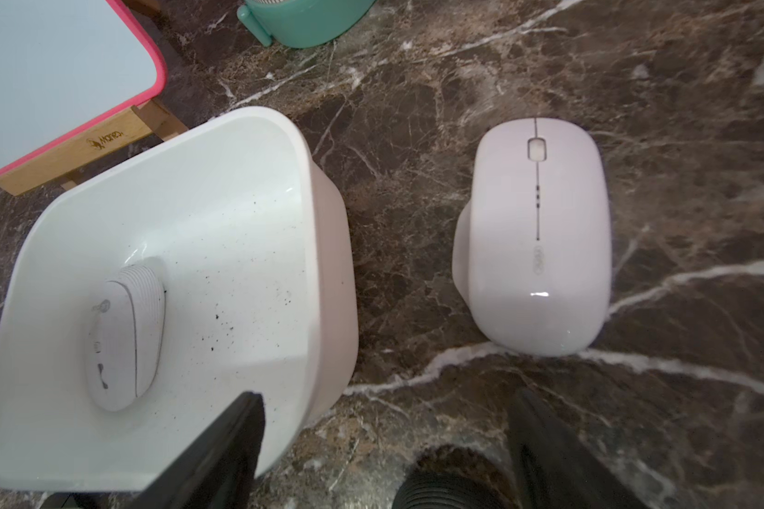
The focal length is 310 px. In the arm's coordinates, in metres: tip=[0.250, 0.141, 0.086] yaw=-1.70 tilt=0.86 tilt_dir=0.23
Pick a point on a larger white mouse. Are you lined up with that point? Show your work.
Larger white mouse: pixel (535, 238)
Spot straight below the gripper: (437, 384)
Gap right in the image: about 0.053 m
Gap up in the image: about 0.059 m
Image right, in the arm's axes = (cos(yaw), sin(yaw)) = (cos(-1.70), sin(-1.70)) = (-0.129, -0.992)
Image up, in the arm's axes = (-sin(yaw), cos(yaw)) = (0.992, -0.129)
Move = gap right * image right + gap up * image up = 0.053 * (-0.129, -0.992) + 0.059 * (0.992, -0.129) = (0.052, -0.060) m
Target = tip + move = (0.250, 0.141) + (0.052, -0.060) = (0.302, 0.081) m
Length of the move = sqrt(0.052^2 + (-0.060)^2) = 0.079 m
Lined up (within 0.02 m)? 0.079 >= 0.02, so no
